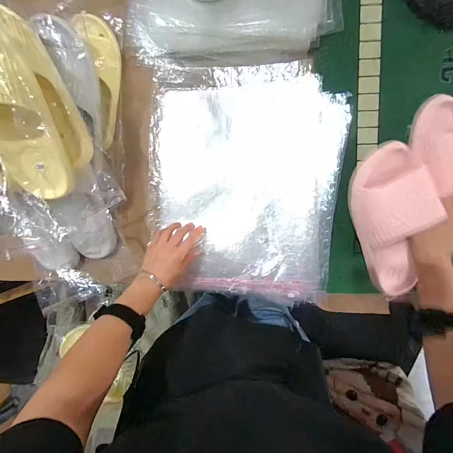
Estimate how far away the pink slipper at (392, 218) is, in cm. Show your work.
Opposite edges: (372, 152), (414, 285)
Actual size across the line of sight ~ 21.9 cm
Size in the image = sqrt((414 - 372)**2 + (285 - 152)**2) = 139 px
Focal length ~ 240 px
Distance = focal length * actual size / size in the image = 240 * 21.9 / 139 = 37.8 cm
